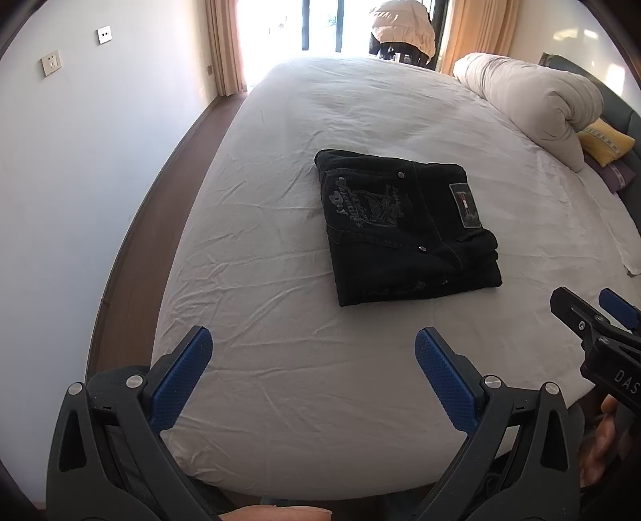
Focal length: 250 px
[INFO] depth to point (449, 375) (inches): 2.8
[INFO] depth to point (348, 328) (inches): 9.1
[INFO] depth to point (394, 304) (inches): 9.7
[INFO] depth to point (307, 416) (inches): 7.3
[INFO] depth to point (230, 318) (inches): 9.2
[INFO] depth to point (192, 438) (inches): 6.5
